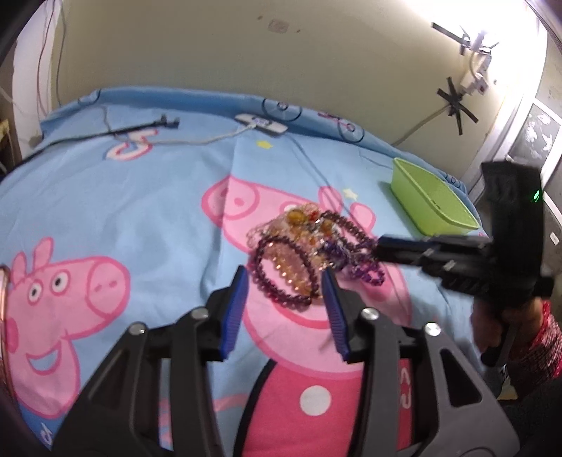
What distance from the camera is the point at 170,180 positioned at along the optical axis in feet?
0.697

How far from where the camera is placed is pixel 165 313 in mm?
123

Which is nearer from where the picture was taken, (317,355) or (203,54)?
(317,355)

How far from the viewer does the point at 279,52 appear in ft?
1.057

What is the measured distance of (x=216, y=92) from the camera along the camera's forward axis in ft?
1.166

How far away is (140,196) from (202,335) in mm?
177

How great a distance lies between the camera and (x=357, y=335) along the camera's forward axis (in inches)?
2.72

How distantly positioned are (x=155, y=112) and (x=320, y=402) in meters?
0.471

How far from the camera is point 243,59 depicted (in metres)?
0.324

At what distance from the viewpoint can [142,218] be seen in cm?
16.7

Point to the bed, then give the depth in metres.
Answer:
(105, 196), 0.167 metres

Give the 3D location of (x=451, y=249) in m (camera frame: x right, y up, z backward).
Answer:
(0.158, -0.025, -0.159)

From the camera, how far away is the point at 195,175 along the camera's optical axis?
0.230 meters

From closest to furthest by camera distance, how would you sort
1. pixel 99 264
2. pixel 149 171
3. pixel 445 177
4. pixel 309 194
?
1. pixel 99 264
2. pixel 149 171
3. pixel 309 194
4. pixel 445 177

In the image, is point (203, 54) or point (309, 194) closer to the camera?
point (309, 194)

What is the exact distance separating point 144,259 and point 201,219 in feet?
0.214

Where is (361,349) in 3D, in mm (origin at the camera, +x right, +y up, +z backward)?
(27, -44, -63)

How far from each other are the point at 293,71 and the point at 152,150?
304 millimetres

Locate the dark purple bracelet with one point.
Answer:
[277, 274]
